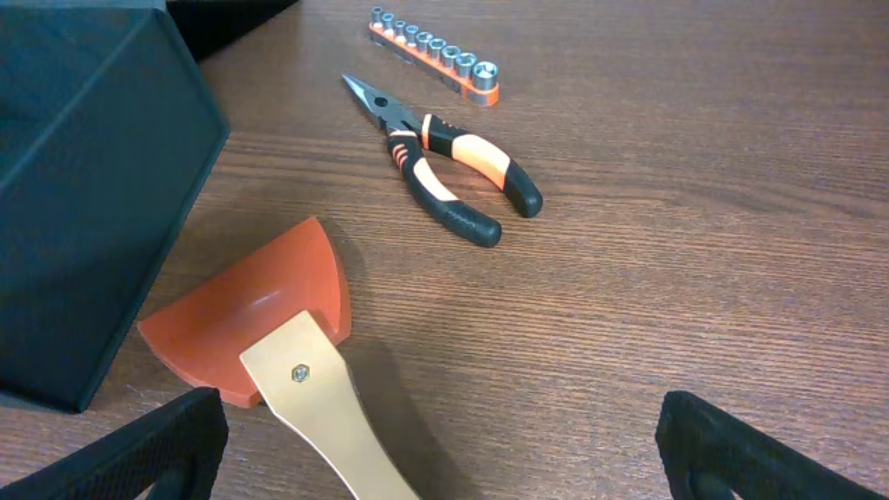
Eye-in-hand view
How far must I translate sideways so my jaws align with the wooden handle at (279, 349)?
Answer:
Should be 6.8 cm to the left.
offset fingertips→the socket rail at (434, 54), gripper frame, all three axes
Answer:
The fingertips need to go 0.6 cm to the left, 6.4 cm up and 25.7 cm forward.
If we only count the gripper's forward direction, how far is the wooden handle at (279, 349) from the fingertips?
Answer:
8.2 cm ahead.
